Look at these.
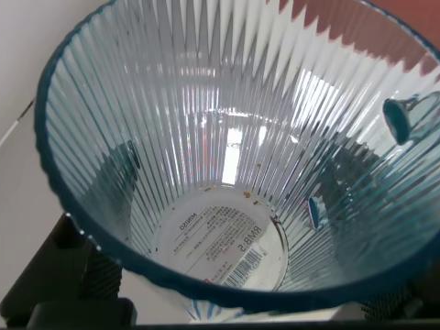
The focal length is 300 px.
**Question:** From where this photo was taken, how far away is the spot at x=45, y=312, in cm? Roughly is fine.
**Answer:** 6

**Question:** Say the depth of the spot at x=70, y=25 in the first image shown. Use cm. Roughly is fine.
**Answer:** 40

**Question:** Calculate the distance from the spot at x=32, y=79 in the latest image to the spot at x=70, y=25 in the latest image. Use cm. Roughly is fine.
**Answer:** 9

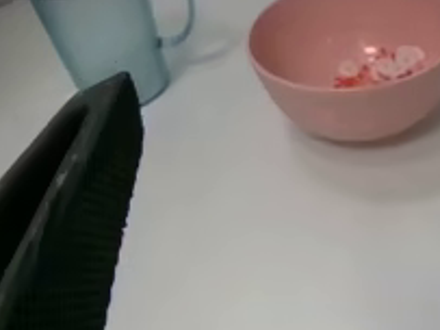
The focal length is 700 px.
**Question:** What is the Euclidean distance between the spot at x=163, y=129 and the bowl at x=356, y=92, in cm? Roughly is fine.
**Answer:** 18

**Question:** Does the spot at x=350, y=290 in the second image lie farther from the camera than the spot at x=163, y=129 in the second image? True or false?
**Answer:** false

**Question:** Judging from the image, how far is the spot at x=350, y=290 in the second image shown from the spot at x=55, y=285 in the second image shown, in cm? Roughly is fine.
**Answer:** 32

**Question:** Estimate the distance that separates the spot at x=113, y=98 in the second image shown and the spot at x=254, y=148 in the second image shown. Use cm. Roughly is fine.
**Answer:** 39

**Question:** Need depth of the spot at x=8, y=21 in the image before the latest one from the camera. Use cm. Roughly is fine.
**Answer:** 32

